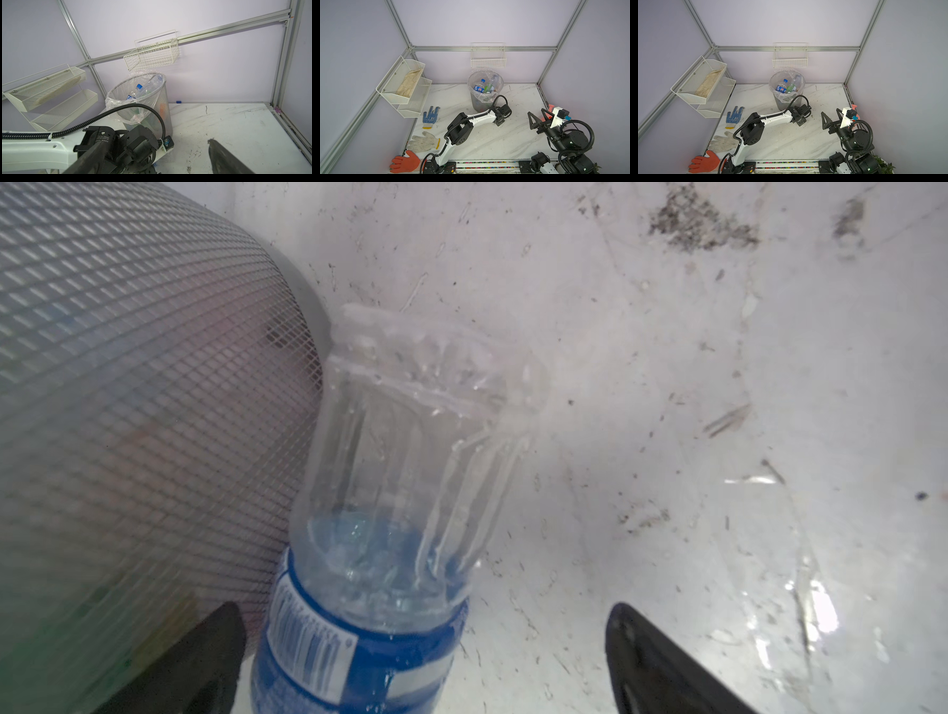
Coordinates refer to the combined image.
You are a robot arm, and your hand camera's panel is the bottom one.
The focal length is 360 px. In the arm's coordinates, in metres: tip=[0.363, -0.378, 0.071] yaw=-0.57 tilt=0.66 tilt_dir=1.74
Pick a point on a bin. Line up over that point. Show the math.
Bin: pixel (93, 356)
Spot straight below the gripper: (425, 628)
Offset right in the image ≈ -0.055 m
Offset up in the image ≈ 0.064 m
Image right, in the arm's axes = (cos(yaw), sin(yaw)) = (cos(-0.57), sin(-0.57)) = (0.842, -0.540)
Image up, in the arm's axes = (-sin(yaw), cos(yaw)) = (0.540, 0.842)
Move = offset right · image right + offset up · image up = -0.055 · (0.842, -0.540) + 0.064 · (0.540, 0.842) = (-0.012, 0.084) m
Target = tip + move = (0.363, -0.378) + (-0.012, 0.084) = (0.351, -0.294) m
Length of the move = √((-0.012)² + 0.084²) = 0.085 m
Lined up before the move (within 0.02 m)? 0.085 ≥ 0.02, so no
